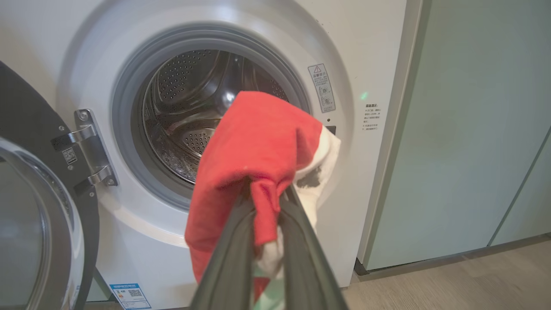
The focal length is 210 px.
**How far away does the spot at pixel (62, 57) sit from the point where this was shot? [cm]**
27.8cm

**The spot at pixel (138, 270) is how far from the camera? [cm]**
46.5cm

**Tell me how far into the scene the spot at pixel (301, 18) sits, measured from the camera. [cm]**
29.4cm

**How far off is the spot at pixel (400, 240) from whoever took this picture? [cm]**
53.1cm

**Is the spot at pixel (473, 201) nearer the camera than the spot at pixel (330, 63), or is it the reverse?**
The spot at pixel (330, 63)

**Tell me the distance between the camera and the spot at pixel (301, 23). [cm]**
29.9cm

